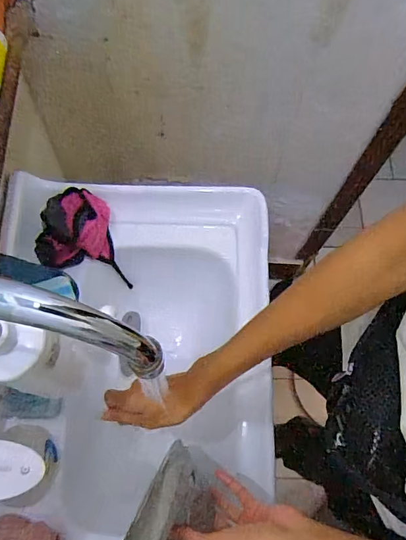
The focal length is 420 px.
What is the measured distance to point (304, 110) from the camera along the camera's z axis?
825 mm

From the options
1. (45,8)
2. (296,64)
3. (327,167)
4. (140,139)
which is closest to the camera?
(45,8)

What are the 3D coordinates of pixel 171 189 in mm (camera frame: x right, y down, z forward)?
(-52, -128, 691)

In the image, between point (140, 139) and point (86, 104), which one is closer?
point (86, 104)

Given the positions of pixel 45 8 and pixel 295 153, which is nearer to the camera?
pixel 45 8

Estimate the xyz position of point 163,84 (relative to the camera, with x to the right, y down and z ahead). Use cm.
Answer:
(-6.9, -31.6, 75.9)

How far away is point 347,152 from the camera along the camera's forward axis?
939 millimetres

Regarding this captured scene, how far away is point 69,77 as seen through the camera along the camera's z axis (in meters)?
0.727

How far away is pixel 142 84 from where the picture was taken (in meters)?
0.756

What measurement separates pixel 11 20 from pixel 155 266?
407mm

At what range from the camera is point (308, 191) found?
1.043 m

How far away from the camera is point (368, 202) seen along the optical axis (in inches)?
41.53

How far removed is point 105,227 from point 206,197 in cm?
16.9

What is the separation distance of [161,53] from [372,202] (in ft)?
2.019

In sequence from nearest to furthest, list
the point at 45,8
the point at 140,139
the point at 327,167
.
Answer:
the point at 45,8, the point at 140,139, the point at 327,167

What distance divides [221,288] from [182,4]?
0.418 m

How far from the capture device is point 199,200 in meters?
0.692

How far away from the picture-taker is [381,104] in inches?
32.39

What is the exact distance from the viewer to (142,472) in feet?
2.116

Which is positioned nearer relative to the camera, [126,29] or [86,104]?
[126,29]

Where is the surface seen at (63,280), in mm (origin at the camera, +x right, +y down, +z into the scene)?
(-206, 17, 616)

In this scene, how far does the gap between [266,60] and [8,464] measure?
2.263 feet

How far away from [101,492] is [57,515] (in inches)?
2.94
